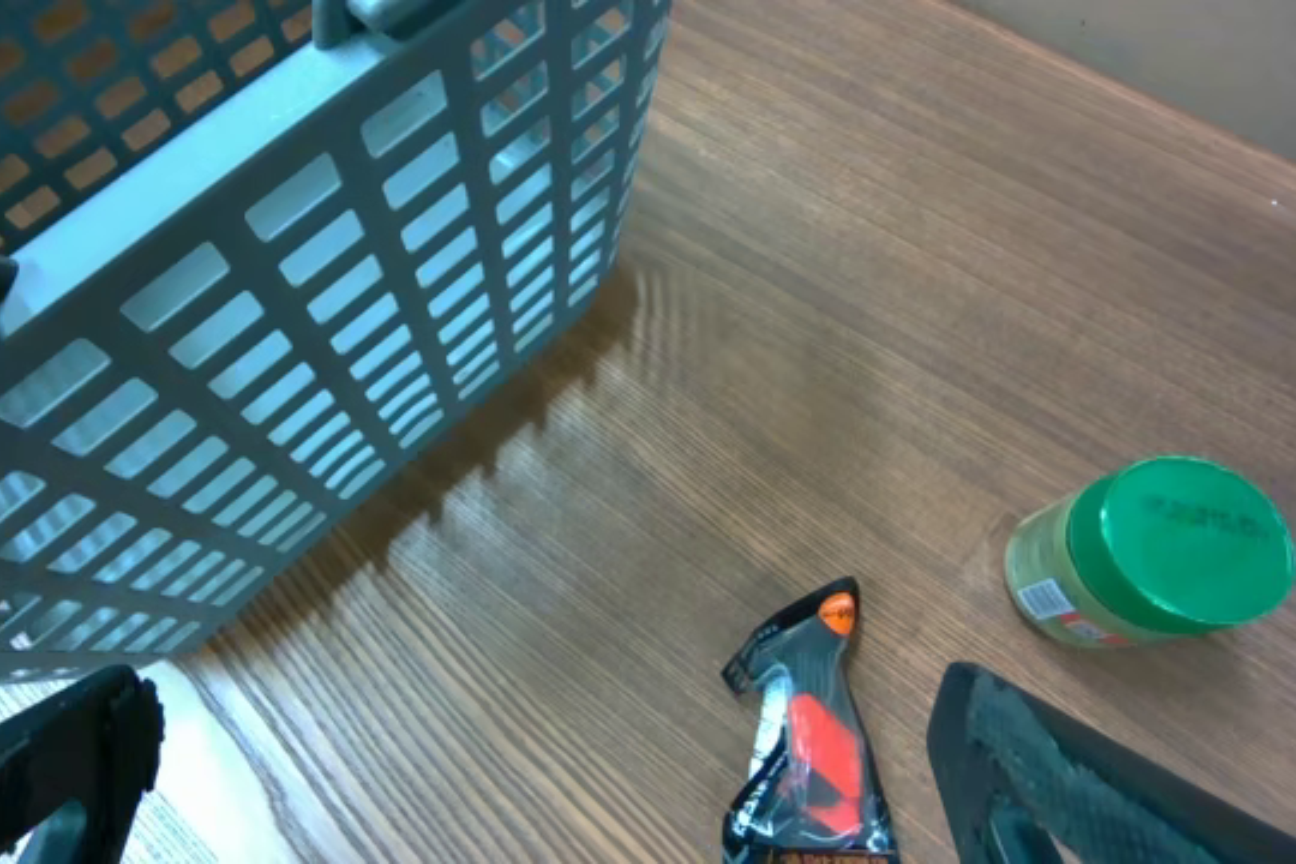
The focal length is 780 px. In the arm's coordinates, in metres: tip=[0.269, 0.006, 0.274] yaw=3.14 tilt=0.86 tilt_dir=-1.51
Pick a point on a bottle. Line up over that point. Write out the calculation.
Bottle: at (1153, 560)
Where the gripper would land: (582, 749)
Offset right in the image ≈ 0.216 m
Offset up in the image ≈ 0.065 m
Image right, in the arm's axes = (cos(yaw), sin(yaw)) = (cos(3.14), sin(3.14)) = (-1.000, 0.002)
Image up, in the arm's axes = (-sin(yaw), cos(yaw)) = (-0.002, -1.000)
Move = offset right * image right + offset up * image up = 0.216 * (-1.000, 0.002) + 0.065 * (-0.002, -1.000) = (-0.216, -0.065) m
Target = tip + move = (0.269, 0.006) + (-0.216, -0.065) = (0.053, -0.059) m
Length of the move = sqrt((-0.216)^2 + (-0.065)^2) = 0.226 m
Lined up already (within 0.02 m)? 0.226 >= 0.02, so no
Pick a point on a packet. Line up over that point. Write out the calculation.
Packet: at (807, 814)
Where the gripper would land: (582, 749)
Offset right in the image ≈ 0.094 m
Offset up in the image ≈ -0.025 m
Image right, in the arm's axes = (cos(yaw), sin(yaw)) = (cos(3.14), sin(3.14)) = (-1.000, 0.002)
Image up, in the arm's axes = (-sin(yaw), cos(yaw)) = (-0.002, -1.000)
Move = offset right * image right + offset up * image up = 0.094 * (-1.000, 0.002) + (-0.025) * (-0.002, -1.000) = (-0.094, 0.025) m
Target = tip + move = (0.269, 0.006) + (-0.094, 0.025) = (0.175, 0.031) m
Length of the move = sqrt((-0.094)^2 + 0.025^2) = 0.097 m
Lined up already (within 0.02 m)? 0.097 >= 0.02, so no
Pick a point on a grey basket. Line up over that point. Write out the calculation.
Grey basket: at (75, 454)
Where the gripper would land: (582, 749)
Offset right in the image ≈ -0.127 m
Offset up in the image ≈ 0.068 m
Image right, in the arm's axes = (cos(yaw), sin(yaw)) = (cos(3.14), sin(3.14)) = (-1.000, 0.002)
Image up, in the arm's axes = (-sin(yaw), cos(yaw)) = (-0.002, -1.000)
Move = offset right * image right + offset up * image up = -0.127 * (-1.000, 0.002) + 0.068 * (-0.002, -1.000) = (0.127, -0.068) m
Target = tip + move = (0.269, 0.006) + (0.127, -0.068) = (0.396, -0.062) m
Length of the move = sqrt(0.127^2 + (-0.068)^2) = 0.144 m
Lined up already (within 0.02 m)? 0.144 >= 0.02, so no
